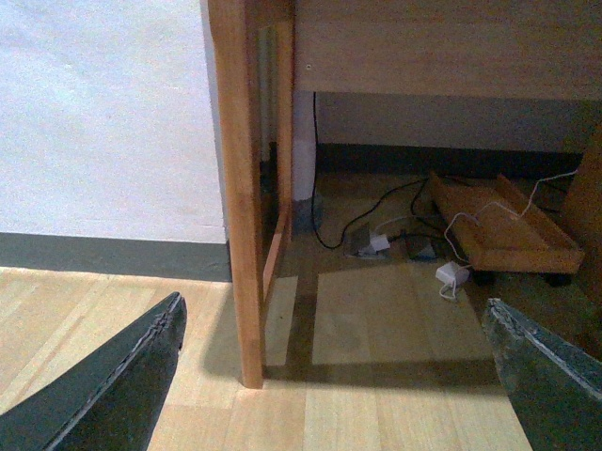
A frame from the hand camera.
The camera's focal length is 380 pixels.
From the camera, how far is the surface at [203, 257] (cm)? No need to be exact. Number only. 86
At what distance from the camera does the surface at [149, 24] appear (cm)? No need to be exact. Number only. 62
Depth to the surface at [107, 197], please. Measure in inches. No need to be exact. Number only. 31
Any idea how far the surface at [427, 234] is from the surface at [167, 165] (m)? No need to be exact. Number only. 0.73
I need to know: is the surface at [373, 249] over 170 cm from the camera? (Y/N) N
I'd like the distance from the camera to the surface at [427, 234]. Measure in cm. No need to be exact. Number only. 109
